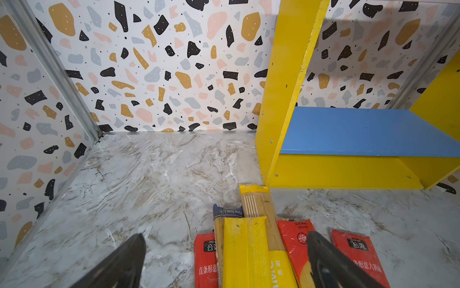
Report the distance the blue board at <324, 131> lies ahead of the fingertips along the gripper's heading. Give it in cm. roughly 34.7 cm
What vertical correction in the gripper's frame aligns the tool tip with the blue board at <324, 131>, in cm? down 6.0 cm
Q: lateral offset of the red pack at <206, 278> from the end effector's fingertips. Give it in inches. left 1.4 in
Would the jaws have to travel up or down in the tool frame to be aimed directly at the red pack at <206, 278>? down
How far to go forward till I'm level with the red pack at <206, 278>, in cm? roughly 10.8 cm
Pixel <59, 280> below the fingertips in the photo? yes
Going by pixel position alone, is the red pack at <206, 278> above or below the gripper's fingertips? below
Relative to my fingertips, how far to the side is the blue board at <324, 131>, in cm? right 27.0 cm
